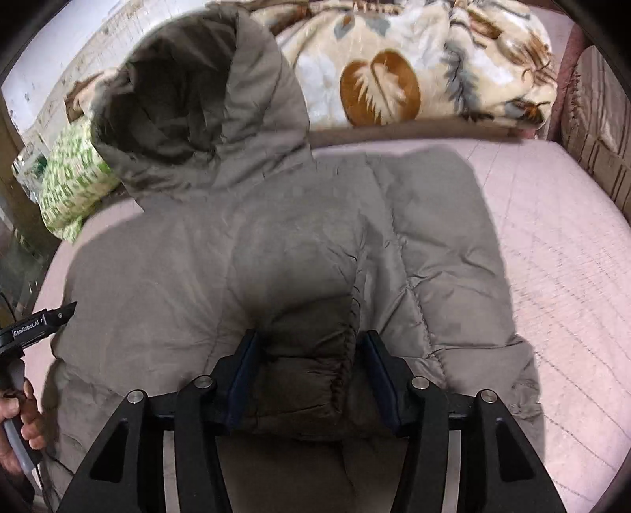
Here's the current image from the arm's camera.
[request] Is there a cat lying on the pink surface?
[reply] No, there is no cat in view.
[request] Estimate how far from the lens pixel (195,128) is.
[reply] 25.8 cm
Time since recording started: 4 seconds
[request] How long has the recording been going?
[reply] It has been going for 4 seconds.
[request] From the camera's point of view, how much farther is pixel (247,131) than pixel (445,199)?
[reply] 9.3 cm
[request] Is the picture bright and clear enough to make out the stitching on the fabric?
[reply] Yes, the light is good enough and the focus sharp enough to see the seams.
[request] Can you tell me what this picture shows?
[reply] A grey padded garment with a hood lies spread on a pale pink quilted surface, with black gripper jaws in front of it, a patterned fabric behind it and a hand holding a black device at the left.
